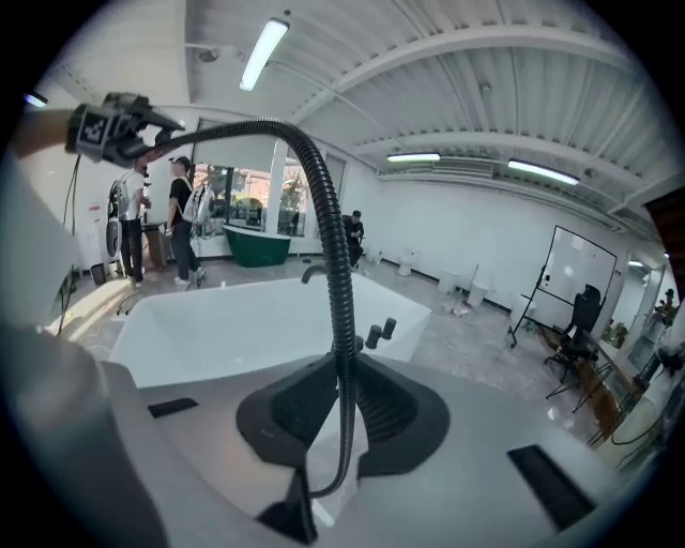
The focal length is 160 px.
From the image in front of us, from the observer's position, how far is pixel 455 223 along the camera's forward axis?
3318 millimetres

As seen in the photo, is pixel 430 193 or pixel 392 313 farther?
pixel 430 193

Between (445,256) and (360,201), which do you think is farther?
(360,201)

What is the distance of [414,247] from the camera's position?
415.4 cm

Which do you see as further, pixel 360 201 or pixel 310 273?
pixel 360 201

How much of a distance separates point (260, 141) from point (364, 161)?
8.355 ft

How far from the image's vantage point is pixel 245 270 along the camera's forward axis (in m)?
2.537

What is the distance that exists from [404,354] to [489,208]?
3.884 m

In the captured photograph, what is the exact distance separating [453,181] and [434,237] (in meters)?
1.449

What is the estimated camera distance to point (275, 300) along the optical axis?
0.958m

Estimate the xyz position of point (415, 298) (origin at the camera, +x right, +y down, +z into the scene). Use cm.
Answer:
(119.7, 38.2, 265.1)

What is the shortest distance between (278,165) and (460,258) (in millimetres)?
4499

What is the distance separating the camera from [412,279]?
3654 millimetres

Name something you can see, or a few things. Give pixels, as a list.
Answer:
- hose (320, 181)

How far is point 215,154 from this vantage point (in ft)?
6.558

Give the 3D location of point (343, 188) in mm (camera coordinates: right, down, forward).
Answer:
(-97, -2324, 3977)

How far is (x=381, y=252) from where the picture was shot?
4.380 meters

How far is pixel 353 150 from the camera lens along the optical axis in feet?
11.081
